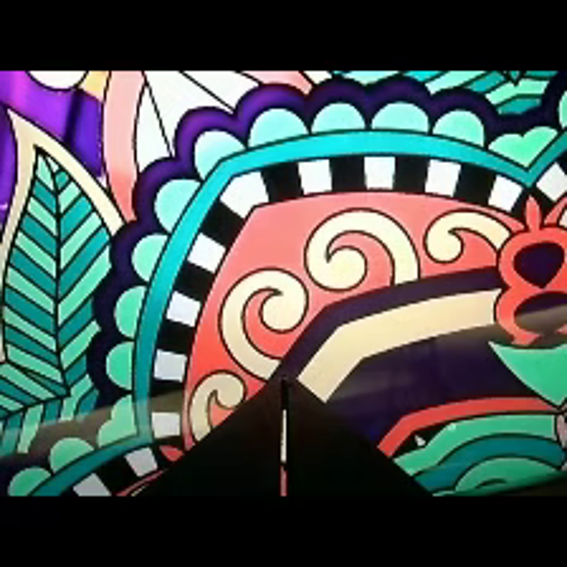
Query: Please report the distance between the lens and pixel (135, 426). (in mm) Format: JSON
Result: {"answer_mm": 344}
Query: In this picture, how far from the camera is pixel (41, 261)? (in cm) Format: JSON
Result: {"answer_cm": 32.5}
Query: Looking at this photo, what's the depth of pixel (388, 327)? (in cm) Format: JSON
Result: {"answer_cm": 33.4}
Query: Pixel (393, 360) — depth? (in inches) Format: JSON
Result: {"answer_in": 13.3}
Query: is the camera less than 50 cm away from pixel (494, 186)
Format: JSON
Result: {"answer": true}
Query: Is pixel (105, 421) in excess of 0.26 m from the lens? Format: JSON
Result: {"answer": true}
